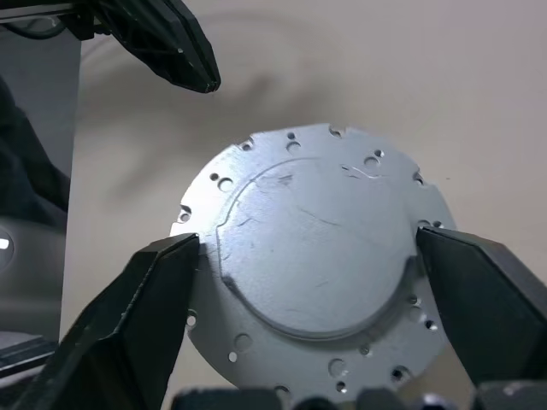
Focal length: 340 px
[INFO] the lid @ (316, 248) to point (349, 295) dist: 1.5 cm
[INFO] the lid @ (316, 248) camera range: 9.3 cm
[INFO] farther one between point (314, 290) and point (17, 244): point (17, 244)
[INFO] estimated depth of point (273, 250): 9.3 cm
